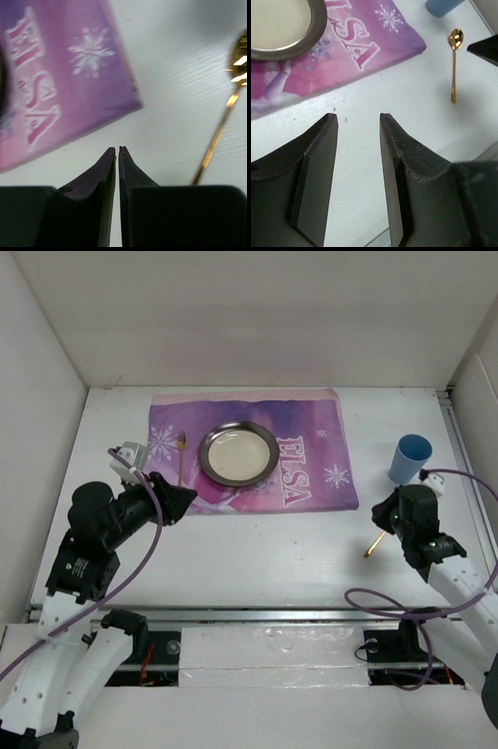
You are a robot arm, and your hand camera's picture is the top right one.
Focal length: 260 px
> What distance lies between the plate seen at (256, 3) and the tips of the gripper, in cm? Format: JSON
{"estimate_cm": 39.3}
